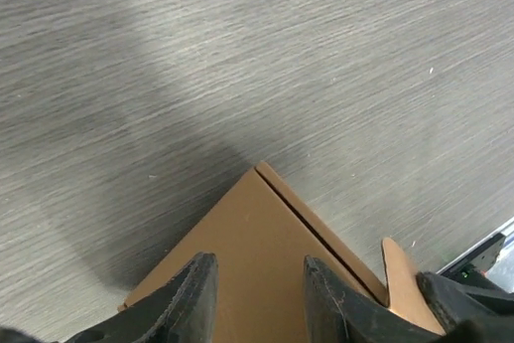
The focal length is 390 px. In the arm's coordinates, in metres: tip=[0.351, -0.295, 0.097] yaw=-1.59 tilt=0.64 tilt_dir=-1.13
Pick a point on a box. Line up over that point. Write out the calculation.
Box: pixel (261, 232)
Going straight down, the gripper lands at: (175, 173)
Gap right in the picture ≈ 0.019 m
Gap up in the picture ≈ -0.013 m
Picture right, in the arm's axes = (cos(yaw), sin(yaw)) = (cos(-1.59), sin(-1.59)) = (-0.019, -1.000)
Picture up, in the arm's axes = (-sin(yaw), cos(yaw)) = (1.000, -0.019)
Move = gap right × picture right + gap up × picture up = 0.019 × (-0.019, -1.000) + (-0.013) × (1.000, -0.019) = (-0.013, -0.019) m
New position = tip + move = (0.351, -0.295) + (-0.013, -0.019) = (0.338, -0.314) m
Distance to move = √((-0.013)² + (-0.019)²) = 0.023 m
Already lined up (within 0.02 m)? 0.023 ≥ 0.02, so no
